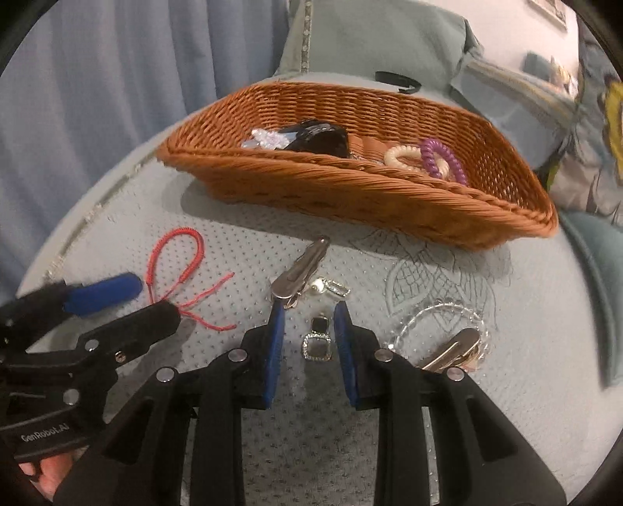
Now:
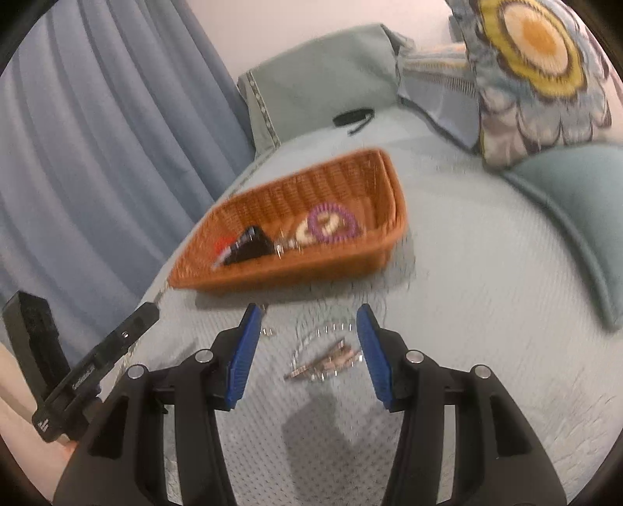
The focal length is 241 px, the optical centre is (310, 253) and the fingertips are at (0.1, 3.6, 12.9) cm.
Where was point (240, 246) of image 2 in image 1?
[316, 133]
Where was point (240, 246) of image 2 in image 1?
[316, 132]
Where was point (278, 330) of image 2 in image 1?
[351, 290]
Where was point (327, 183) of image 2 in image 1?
[417, 123]
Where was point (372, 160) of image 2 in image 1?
[475, 127]
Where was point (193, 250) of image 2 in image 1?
[210, 121]
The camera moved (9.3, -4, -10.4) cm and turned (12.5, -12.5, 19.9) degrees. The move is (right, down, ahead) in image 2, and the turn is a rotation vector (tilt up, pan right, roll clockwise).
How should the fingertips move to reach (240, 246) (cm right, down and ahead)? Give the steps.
Match in image 1: (316, 133)
Lens distortion: small
Without the rotation = (316, 133) rotated by (-12.5, 12.5, -19.9) degrees = (336, 187)
Disparity in x = 336 - 240 = 96 px
Pixels from centre = 336 - 310 = 26 px
Depth = (focal length * move right - pixels from centre * move ahead) / disparity = (241 * 9.3 - 26 * (-10.4)) / 96 = (2241.3 - (-270.4)) / 96 = 2511.7 / 96 = 26.2 cm
Right of the camera = (x - centre x) * depth / focal length = (240 - 310) * 26.2 / 241 = -7.6 cm
Down from the camera = (y - centre y) * depth / focal length = (246 - 253) * 26.2 / 241 = -0.8 cm
Offset = (right, down, depth) - fingertips = (-7.6, -0.8, 26.2) - (0.1, 3.6, 12.9) = (-7.7, -4.4, 13.3) cm
Would closing now pinch that exact spot? no
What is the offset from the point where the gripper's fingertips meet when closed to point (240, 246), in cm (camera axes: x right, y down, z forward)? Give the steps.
Match in image 1: (316, 132)
Lens distortion: small
Without the rotation = (316, 132) rotated by (-12.5, 12.5, -19.9) degrees = (336, 186)
Disparity in x = 336 - 240 = 96 px
Pixels from centre = 336 - 310 = 26 px
Depth = (focal length * move right - pixels from centre * move ahead) / disparity = (241 * 9.3 - 26 * (-10.4)) / 96 = (2241.3 - (-270.4)) / 96 = 2511.7 / 96 = 26.2 cm
Right of the camera: about -7.8 cm
Down from the camera: about -0.8 cm
Offset = (right, down, depth) - fingertips = (-7.8, -0.8, 26.2) - (0.1, 3.6, 12.9) = (-7.9, -4.4, 13.3) cm
Would closing now pinch that exact spot? no
